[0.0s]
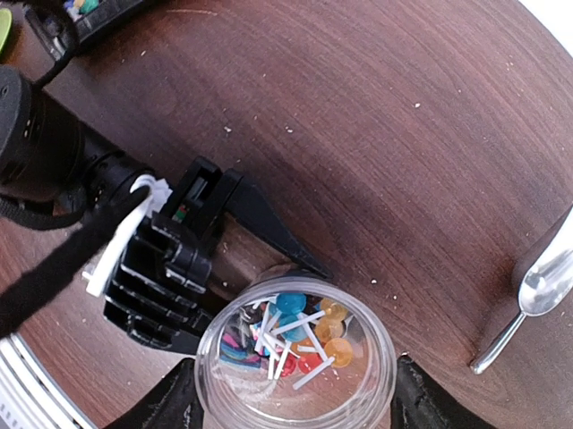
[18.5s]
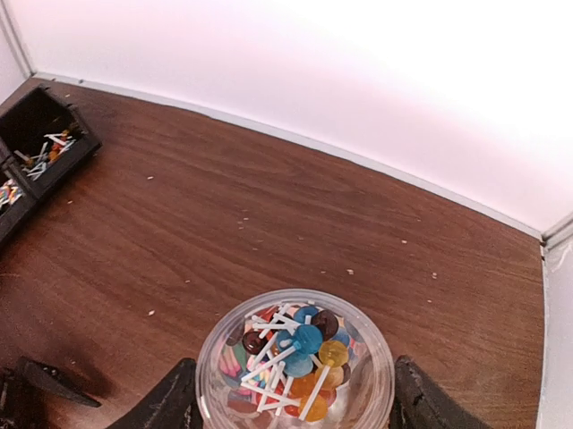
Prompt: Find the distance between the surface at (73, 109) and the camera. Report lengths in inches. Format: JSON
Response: {"estimate_in": 12.7}

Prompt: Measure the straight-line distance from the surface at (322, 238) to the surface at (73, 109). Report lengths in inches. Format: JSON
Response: {"estimate_in": 14.7}

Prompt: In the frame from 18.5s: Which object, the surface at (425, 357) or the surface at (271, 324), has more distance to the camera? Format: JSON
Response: {"estimate": "surface at (425, 357)"}

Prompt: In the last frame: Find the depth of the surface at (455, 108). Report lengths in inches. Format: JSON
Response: {"estimate_in": 12.9}

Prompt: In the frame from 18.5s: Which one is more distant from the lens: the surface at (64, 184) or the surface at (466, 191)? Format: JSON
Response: {"estimate": "surface at (466, 191)"}

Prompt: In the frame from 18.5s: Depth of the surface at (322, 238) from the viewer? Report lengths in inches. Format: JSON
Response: {"estimate_in": 14.1}

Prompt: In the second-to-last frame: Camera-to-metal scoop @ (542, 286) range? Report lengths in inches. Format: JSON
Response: {"estimate_in": 7.8}

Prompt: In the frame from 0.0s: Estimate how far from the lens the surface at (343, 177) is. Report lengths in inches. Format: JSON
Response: {"estimate_in": 8.8}

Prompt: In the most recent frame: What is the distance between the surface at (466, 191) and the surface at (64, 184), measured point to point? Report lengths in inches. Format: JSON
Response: {"estimate_in": 23.8}

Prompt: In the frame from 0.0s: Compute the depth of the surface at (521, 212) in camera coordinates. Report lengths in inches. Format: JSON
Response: {"estimate_in": 8.9}

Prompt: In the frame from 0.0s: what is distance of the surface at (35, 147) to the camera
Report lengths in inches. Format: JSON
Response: {"estimate_in": 3.9}

